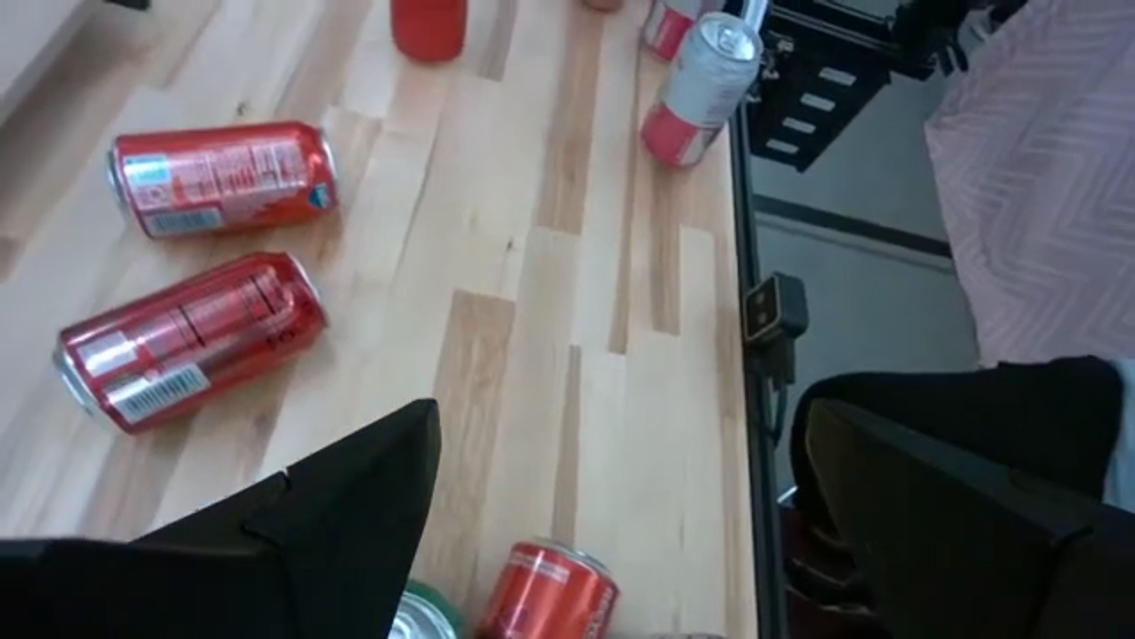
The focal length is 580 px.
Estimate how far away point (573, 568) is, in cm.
28.9
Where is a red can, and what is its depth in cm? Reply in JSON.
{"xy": [195, 338], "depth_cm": 29.4}
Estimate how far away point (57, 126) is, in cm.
39.2
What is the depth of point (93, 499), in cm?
30.0
